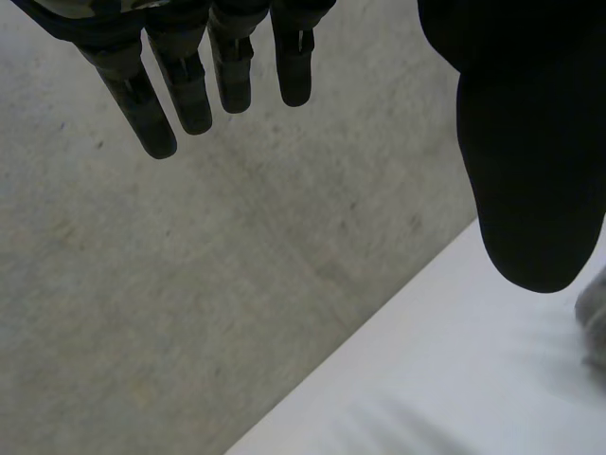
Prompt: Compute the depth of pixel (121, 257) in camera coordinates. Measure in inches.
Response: 22.0 in

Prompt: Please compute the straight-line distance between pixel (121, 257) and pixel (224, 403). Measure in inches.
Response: 10.7 in

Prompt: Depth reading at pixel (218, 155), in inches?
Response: 24.0 in

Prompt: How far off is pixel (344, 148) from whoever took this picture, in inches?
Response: 26.1 in

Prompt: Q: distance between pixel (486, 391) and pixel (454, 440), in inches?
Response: 2.0 in

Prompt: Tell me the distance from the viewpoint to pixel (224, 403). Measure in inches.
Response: 22.4 in

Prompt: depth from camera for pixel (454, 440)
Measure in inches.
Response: 11.2 in

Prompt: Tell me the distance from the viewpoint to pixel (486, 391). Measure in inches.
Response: 12.0 in

